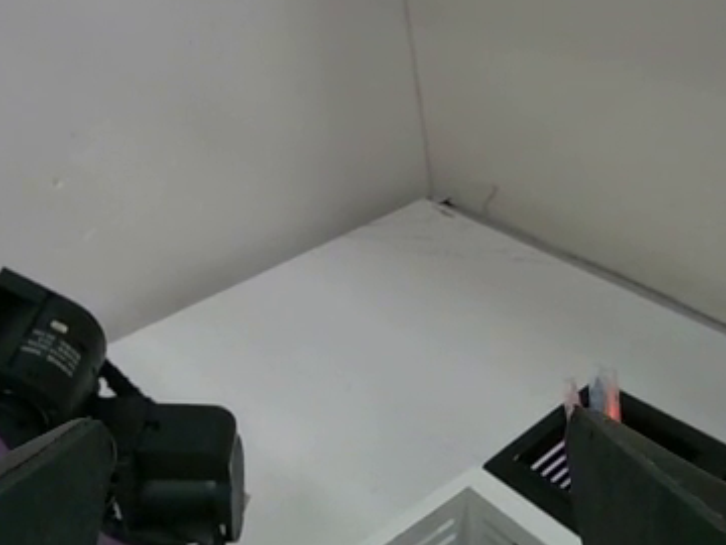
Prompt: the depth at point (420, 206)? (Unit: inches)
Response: 40.4

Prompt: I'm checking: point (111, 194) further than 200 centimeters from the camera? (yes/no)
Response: no

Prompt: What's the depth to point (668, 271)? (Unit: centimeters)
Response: 80.0

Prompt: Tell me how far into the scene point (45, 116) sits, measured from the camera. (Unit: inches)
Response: 30.7

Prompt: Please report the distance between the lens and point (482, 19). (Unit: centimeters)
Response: 88.3

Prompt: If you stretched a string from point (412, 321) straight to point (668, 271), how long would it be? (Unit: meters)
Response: 0.262

